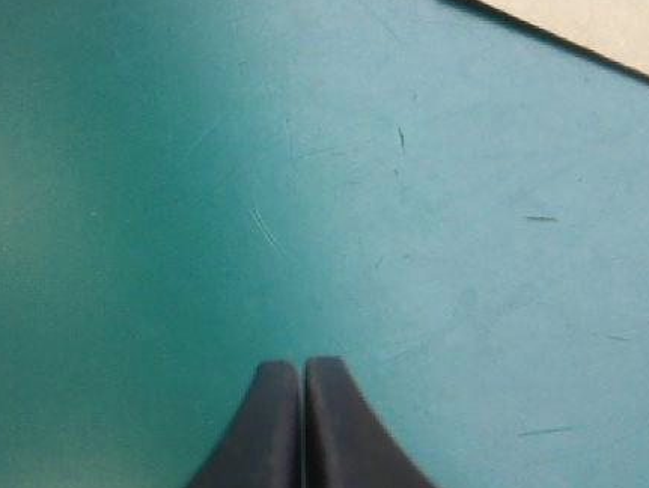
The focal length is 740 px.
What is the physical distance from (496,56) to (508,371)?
108mm

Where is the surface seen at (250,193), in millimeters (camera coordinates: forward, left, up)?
(252, 25, 17)

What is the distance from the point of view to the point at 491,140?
25.0cm

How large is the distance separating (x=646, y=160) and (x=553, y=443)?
0.095 metres

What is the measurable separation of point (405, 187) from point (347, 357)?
0.060 meters

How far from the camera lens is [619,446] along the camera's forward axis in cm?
21.9

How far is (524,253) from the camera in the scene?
0.238 metres

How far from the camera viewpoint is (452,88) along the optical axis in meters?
0.258

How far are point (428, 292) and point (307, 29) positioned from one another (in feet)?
0.351

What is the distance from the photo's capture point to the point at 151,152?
0.260 m

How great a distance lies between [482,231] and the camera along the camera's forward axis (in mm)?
241

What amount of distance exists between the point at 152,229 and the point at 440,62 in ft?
0.379

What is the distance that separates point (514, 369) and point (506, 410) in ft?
0.040

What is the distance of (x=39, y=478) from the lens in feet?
0.751

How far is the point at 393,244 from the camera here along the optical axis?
0.242 m

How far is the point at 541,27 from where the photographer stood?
0.261 m

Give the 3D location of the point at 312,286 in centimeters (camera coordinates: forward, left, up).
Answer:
(24.0, 0.4, -1.4)

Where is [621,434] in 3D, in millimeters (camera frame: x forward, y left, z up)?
(220, -84, -54)
